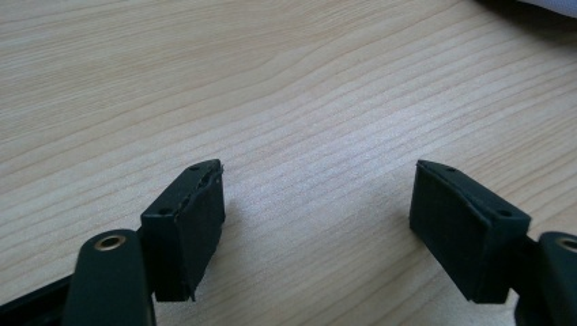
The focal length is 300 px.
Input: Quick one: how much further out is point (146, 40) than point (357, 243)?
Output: By about 5.4 cm.
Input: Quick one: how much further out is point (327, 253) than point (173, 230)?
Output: By about 4.0 cm.
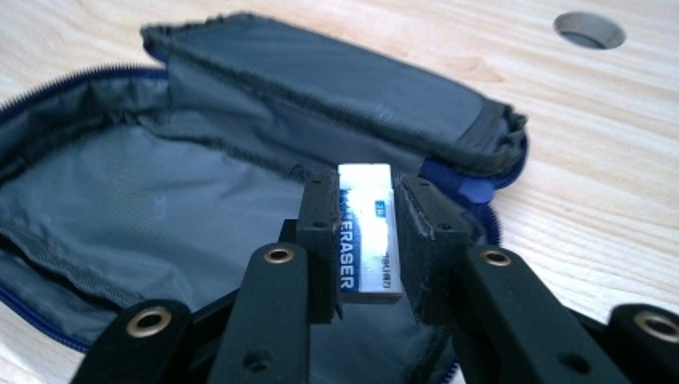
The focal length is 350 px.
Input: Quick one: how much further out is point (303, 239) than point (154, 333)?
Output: By about 2.1 cm.
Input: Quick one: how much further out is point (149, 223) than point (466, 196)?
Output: By about 2.6 cm.
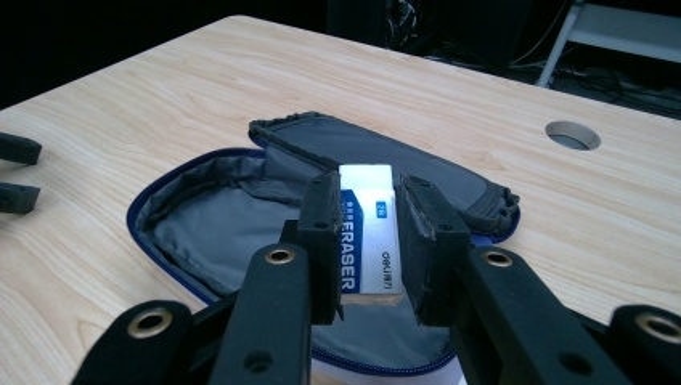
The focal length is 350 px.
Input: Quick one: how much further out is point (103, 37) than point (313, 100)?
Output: By about 34.7 cm.
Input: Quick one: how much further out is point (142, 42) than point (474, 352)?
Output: By about 75.3 cm.
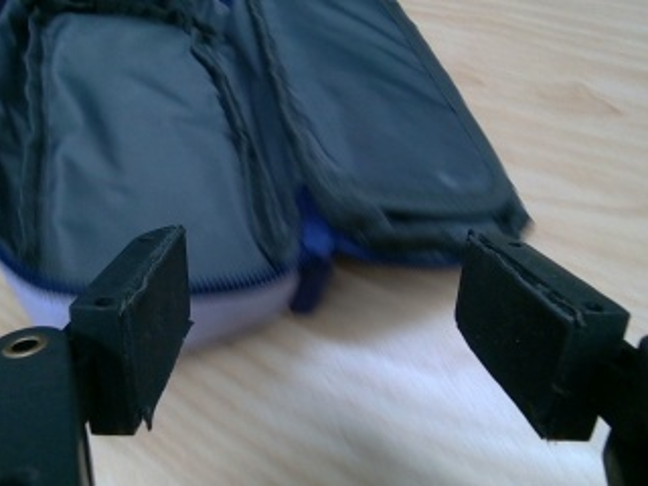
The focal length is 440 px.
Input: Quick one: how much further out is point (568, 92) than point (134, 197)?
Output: By about 5.7 cm.
